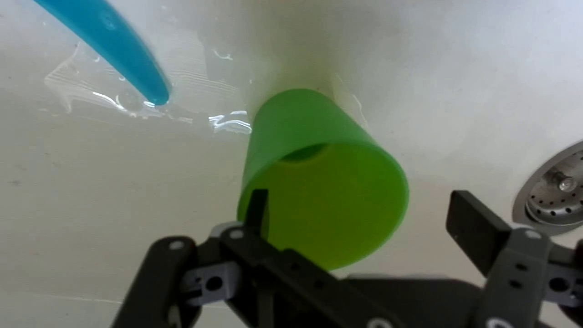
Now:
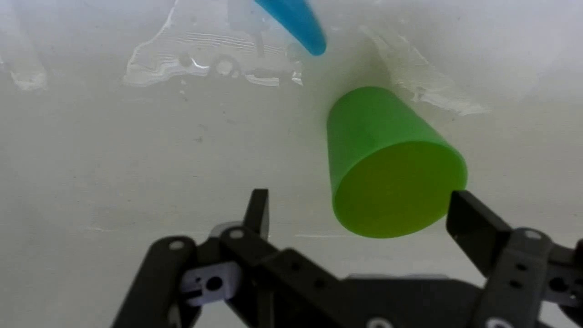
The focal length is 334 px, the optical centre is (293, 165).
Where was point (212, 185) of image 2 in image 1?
[37, 237]
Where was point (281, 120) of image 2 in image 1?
[122, 170]
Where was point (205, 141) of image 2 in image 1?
[24, 185]
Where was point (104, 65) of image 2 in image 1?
out of view
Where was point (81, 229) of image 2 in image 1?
out of view
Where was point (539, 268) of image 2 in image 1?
on the gripper
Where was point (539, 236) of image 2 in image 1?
on the gripper
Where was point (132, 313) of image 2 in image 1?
on the gripper
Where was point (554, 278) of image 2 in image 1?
on the gripper
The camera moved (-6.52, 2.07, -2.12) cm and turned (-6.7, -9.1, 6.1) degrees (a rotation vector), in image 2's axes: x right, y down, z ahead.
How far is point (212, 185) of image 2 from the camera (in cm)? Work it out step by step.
In image 1: (37, 237)
Lens distortion: small
With the camera's turn undone = (37, 237) rotated by (6.7, 9.1, -6.1) degrees = (123, 213)
Shift in x = 123 - 212 = -89 px
Pixels from centre = 123 - 293 = -170 px
Depth = (focal length * move right - pixels from centre * move ahead) / shift = (334 * (-6.52) - (-170) * (-2.12)) / (-89) = (-2177.68 - 360.4) / (-89) = -2538.08 / (-89) = 28.5 cm
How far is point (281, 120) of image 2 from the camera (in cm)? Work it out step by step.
In image 1: (122, 170)
Lens distortion: small
With the camera's turn undone = (122, 170) rotated by (6.7, 9.1, -6.1) degrees = (183, 146)
Shift in x = 183 - 281 = -98 px
Pixels from centre = 183 - 293 = -110 px
Depth = (focal length * move right - pixels from centre * move ahead) / shift = (334 * (-6.52) - (-110) * (-2.12)) / (-98) = (-2177.68 - 233.2) / (-98) = -2410.88 / (-98) = 24.6 cm
